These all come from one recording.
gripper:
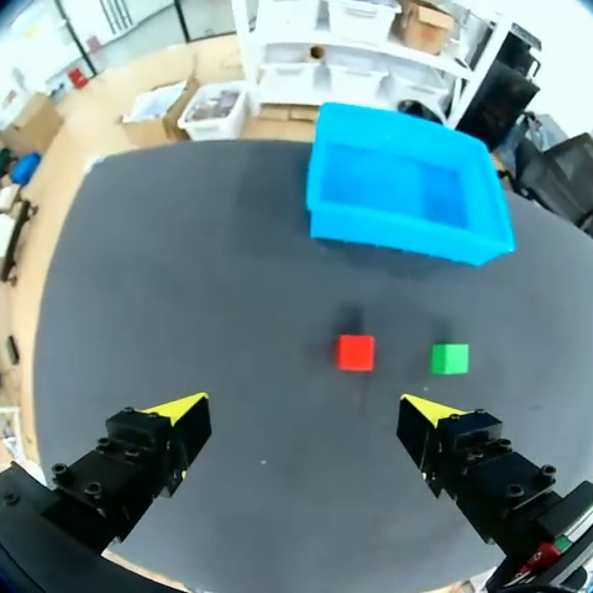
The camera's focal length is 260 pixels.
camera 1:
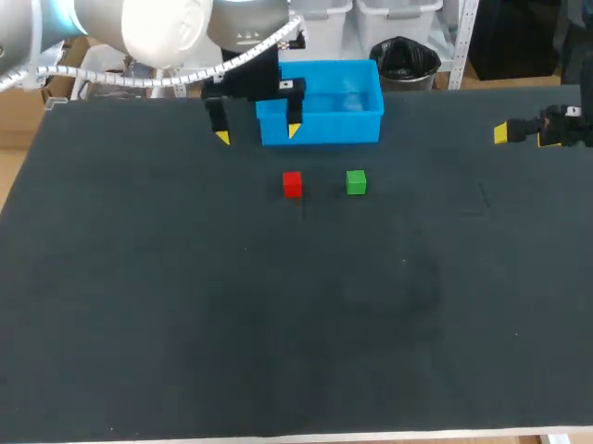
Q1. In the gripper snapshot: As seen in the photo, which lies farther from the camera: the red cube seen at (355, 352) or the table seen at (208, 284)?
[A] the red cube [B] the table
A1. [B]

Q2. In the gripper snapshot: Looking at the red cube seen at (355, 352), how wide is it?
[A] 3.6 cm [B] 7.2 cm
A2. [A]

